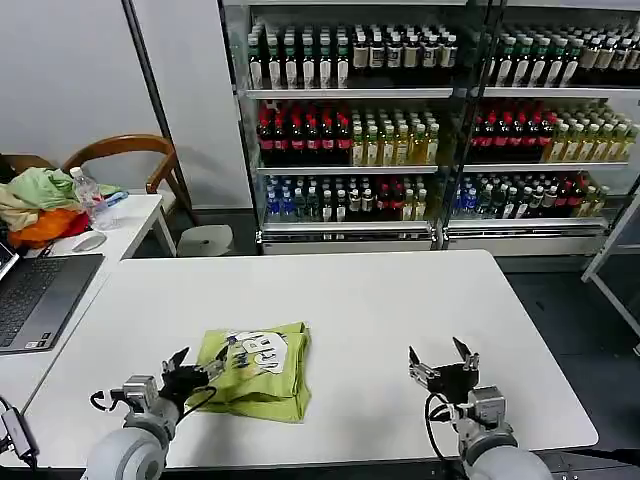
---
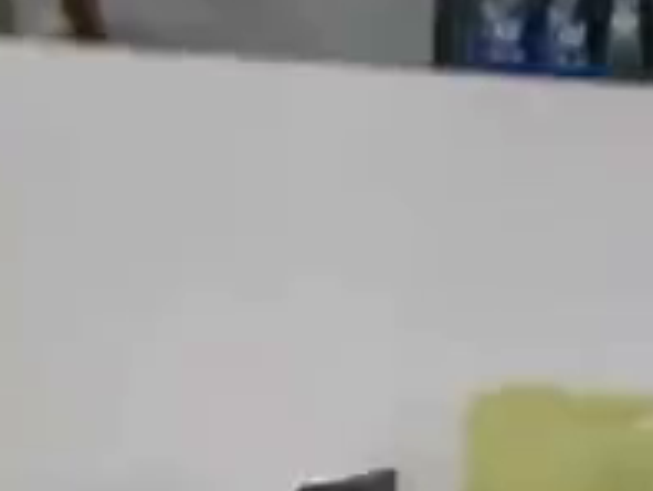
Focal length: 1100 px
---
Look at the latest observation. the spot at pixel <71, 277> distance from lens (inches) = 15.4
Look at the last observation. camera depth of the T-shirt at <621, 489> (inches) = 10.2
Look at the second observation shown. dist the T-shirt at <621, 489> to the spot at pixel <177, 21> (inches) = 70.8
